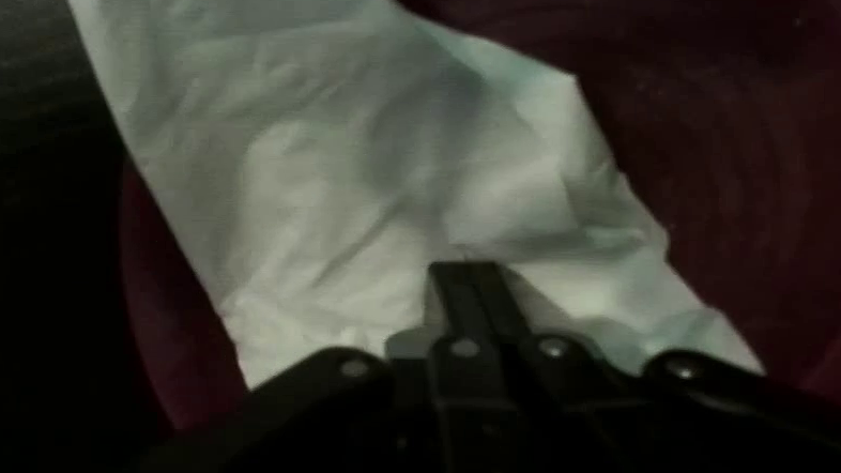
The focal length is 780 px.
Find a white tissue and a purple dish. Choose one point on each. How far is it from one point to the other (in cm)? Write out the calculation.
White tissue: at (311, 125), depth ~ 16.6 cm
Purple dish: at (728, 113), depth ~ 16.8 cm
Gap in the image plane ~ 8.9 cm
Depth gap = 16.8 - 16.6 = 0.2 cm
Total distance = sqrt(gap in the image plane**2 + depth gap**2) = sqrt(8.9**2 + 0.2**2) = 8.9 cm
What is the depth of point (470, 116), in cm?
16.2
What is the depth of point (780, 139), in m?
0.169
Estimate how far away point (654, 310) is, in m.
0.157
